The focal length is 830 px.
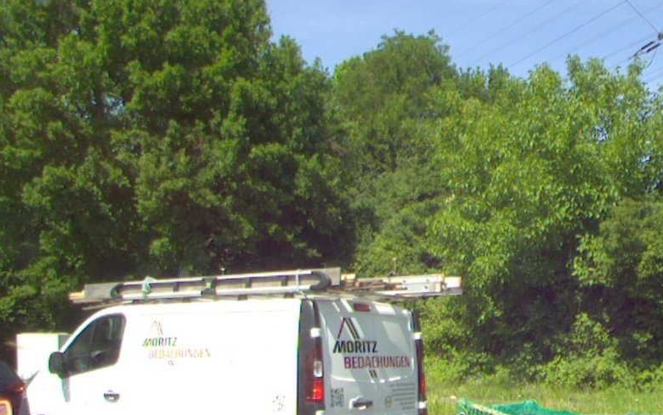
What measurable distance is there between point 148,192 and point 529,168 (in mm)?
10650

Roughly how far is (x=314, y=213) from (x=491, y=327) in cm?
739

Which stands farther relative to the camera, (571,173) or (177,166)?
(177,166)

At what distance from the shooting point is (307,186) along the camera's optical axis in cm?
2549

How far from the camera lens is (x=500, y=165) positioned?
20029 millimetres

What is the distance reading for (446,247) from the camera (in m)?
22.0

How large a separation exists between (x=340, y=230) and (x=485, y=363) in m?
8.48

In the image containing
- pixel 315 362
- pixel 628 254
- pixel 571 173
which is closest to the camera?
pixel 315 362

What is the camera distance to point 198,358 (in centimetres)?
818

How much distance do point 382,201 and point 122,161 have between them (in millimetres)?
8575

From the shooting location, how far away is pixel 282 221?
26.8 meters

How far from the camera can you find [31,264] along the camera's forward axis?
31067mm

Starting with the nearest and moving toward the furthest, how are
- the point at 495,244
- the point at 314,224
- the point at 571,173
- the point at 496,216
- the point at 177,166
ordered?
the point at 571,173, the point at 495,244, the point at 496,216, the point at 177,166, the point at 314,224

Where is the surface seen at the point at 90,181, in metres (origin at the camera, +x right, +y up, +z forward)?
(-6.76, 0.62, 25.50)

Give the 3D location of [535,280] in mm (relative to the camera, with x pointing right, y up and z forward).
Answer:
(4769, -1589, 18996)

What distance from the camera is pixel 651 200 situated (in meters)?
18.5

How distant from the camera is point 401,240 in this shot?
25905 millimetres

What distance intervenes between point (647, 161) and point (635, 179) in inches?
85.4

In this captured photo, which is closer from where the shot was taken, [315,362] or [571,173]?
[315,362]

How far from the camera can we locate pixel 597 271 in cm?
1811

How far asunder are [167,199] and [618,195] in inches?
504

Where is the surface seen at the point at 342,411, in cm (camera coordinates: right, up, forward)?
(10, -177, 745)

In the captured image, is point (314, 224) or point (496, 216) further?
point (314, 224)
